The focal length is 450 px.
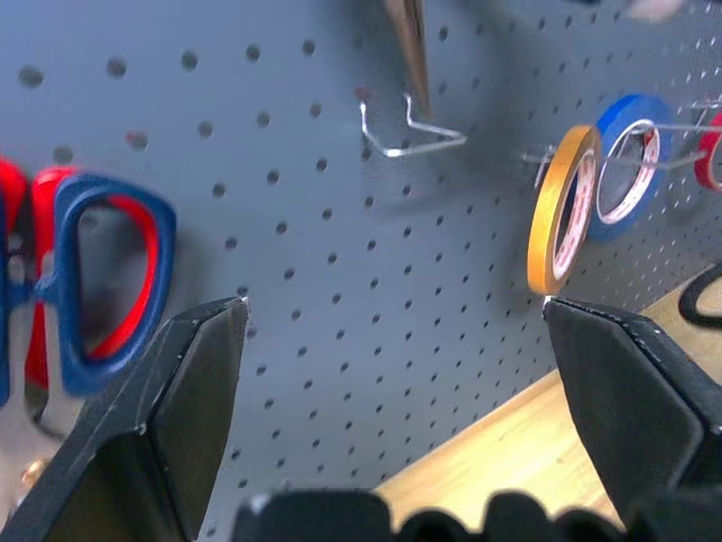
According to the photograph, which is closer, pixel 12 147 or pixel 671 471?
pixel 671 471

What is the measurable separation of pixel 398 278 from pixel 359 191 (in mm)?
62

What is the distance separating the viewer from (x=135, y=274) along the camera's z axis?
0.554 ft

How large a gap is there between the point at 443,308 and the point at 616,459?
0.693ft

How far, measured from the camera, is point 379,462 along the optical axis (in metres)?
0.319

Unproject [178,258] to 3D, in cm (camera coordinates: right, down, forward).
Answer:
(-7.4, -0.6, 18.0)

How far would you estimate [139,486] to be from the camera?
0.062 meters

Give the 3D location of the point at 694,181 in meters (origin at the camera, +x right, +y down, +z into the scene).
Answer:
(0.325, -0.090, 0.428)

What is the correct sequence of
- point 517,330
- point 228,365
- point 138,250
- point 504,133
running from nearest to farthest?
point 228,365, point 138,250, point 504,133, point 517,330

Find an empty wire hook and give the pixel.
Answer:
(395, 151)

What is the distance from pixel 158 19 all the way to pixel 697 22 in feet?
1.231

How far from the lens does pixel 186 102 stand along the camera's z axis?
0.526 feet

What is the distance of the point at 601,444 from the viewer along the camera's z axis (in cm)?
8.4

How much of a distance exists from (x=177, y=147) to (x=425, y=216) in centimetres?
13.4

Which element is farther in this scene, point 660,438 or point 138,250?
point 138,250

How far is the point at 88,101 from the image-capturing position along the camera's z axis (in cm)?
14.4

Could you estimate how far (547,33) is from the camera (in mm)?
245

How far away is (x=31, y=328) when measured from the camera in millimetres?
139
